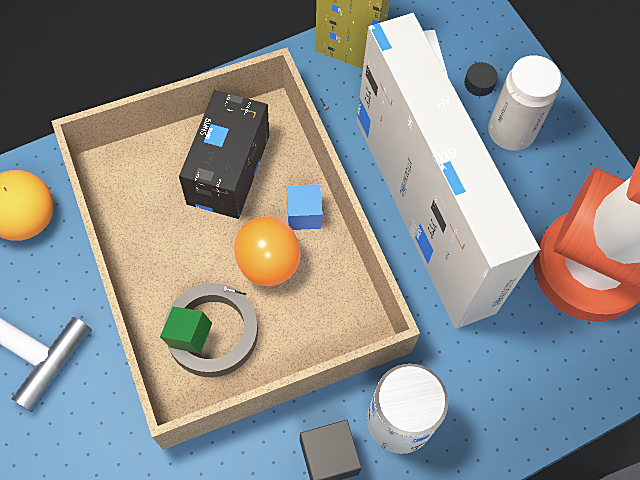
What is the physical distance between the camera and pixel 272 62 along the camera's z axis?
1040mm

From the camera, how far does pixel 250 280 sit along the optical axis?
0.951 meters

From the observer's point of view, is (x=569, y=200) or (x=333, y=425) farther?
(x=569, y=200)

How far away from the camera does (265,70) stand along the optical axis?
3.444 feet

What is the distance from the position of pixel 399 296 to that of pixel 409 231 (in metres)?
0.134

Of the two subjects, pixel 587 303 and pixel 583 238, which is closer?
pixel 583 238

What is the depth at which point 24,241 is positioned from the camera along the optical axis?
1006 millimetres

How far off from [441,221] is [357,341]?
0.585 ft

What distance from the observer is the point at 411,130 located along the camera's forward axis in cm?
88.4

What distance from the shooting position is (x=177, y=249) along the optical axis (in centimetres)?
100.3

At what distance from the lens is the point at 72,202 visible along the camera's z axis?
1028 millimetres

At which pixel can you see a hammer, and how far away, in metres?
[42, 357], 0.923 metres

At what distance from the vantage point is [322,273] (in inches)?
39.20

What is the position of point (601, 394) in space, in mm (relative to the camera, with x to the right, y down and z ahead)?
(322, 176, 948)

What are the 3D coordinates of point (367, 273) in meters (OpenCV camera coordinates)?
(0.057, 0.040, 0.997)

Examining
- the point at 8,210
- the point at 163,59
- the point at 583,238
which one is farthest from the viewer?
the point at 163,59

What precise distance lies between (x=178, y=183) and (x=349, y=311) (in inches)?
10.61

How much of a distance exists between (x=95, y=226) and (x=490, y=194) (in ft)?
1.490
